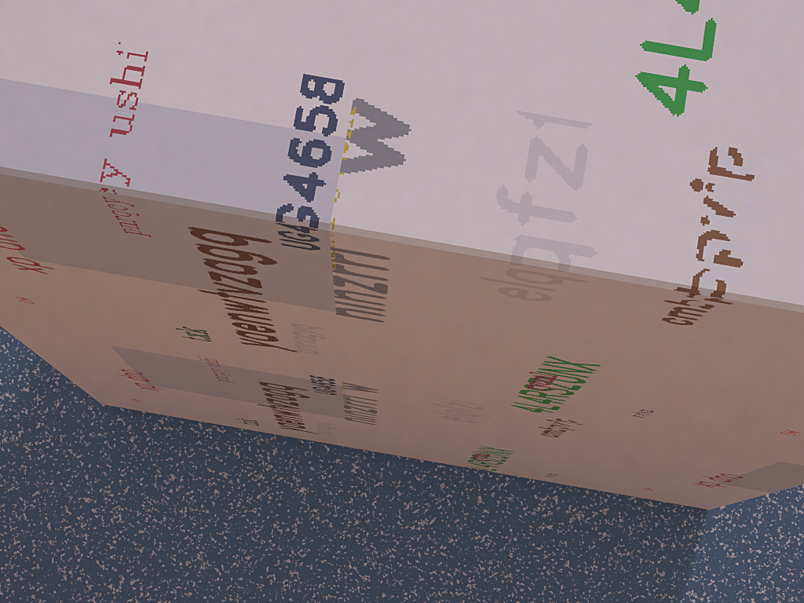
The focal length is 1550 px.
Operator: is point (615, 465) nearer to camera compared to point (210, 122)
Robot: No.
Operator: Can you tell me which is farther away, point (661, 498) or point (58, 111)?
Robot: Point (661, 498).
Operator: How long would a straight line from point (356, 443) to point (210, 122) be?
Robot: 274 millimetres.
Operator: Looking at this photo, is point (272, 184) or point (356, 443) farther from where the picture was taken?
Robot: Point (356, 443).
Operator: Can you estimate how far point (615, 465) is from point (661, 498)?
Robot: 72 millimetres.
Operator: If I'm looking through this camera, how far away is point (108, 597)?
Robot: 480 millimetres.
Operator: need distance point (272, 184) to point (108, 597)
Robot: 302 millimetres.
